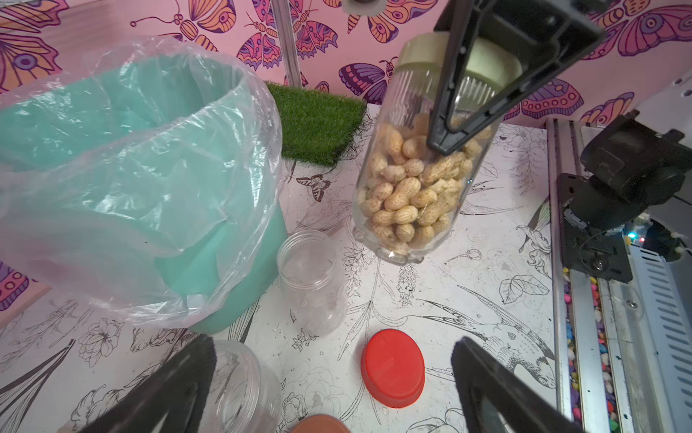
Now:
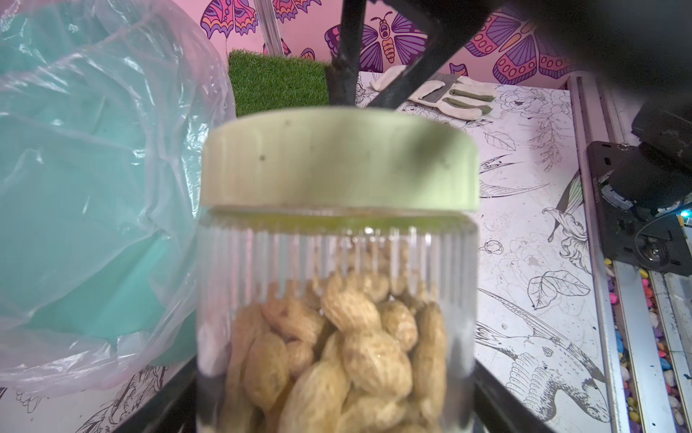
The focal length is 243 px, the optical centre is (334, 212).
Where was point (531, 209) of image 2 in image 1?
[506, 226]
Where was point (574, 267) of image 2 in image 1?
[538, 272]
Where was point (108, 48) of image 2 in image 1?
[224, 103]
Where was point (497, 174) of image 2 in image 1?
[481, 196]
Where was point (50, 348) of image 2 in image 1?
[152, 291]
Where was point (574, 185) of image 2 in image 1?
[543, 208]
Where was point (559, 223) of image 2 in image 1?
[529, 238]
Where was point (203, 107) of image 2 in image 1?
[263, 136]
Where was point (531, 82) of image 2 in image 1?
[515, 121]
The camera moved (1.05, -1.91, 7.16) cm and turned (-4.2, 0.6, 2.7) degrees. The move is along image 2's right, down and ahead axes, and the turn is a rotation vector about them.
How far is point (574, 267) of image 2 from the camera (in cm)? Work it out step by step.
In image 1: (538, 272)
Lens distortion: small
With the camera's turn undone = (538, 272) rotated by (4.2, -0.6, -2.7) degrees = (533, 244)
Disparity in x = 533 - 574 = -41 px
Pixels from centre = 533 - 334 = 199 px
Depth = (focal length * move right - pixels from centre * move ahead) / disparity = (243 * 1.05 - 199 * 7.16) / (-41) = (255.15 - 1424.84) / (-41) = -1169.69 / (-41) = 28.5 cm
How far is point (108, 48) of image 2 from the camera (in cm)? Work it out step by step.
In image 1: (224, 103)
Lens distortion: small, but non-square pixels can throw off triangulation
Depth by eye ~ 11.0 cm
